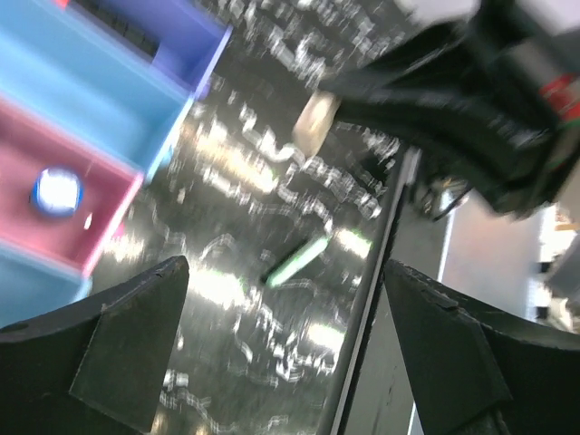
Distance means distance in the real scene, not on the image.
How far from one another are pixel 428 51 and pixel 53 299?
0.308 meters

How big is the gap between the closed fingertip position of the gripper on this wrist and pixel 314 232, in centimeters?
28.5

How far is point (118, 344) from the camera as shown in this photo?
0.292 ft

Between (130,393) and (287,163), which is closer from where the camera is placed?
(130,393)

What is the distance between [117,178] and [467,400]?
25.1 centimetres

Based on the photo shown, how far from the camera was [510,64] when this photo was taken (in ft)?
0.491

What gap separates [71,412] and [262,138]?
14.08 inches

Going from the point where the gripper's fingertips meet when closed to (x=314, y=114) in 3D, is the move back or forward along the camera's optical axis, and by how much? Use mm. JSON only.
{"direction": "forward", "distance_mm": 51}

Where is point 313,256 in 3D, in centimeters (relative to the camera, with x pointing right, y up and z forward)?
(2.5, -4.0, 39.9)

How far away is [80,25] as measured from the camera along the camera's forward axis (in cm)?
24.2

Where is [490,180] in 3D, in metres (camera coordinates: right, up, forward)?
(0.094, 0.019, 0.165)

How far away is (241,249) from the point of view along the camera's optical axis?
371 mm

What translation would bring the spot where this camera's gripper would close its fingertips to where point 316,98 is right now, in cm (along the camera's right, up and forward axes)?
(1.7, 9.2, 5.9)

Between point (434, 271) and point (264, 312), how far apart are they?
321mm

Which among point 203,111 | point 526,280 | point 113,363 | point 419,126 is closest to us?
point 113,363

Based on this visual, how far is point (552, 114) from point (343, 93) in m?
0.102

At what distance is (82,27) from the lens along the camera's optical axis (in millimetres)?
243

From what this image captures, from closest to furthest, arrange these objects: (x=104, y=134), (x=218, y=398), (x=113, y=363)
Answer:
(x=113, y=363)
(x=104, y=134)
(x=218, y=398)

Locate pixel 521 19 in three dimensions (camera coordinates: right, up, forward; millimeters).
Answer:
(106, 93, 161)

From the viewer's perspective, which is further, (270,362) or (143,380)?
(270,362)

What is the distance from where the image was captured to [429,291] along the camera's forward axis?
0.105 m

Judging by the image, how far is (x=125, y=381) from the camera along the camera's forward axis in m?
0.093

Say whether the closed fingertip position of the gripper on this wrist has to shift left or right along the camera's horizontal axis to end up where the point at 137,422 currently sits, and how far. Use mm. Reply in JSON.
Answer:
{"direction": "left", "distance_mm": 43}

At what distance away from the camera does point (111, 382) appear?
86 mm

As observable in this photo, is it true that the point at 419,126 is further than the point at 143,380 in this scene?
Yes

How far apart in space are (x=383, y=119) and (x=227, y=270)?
0.226 metres

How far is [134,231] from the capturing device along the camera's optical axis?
1.021 ft
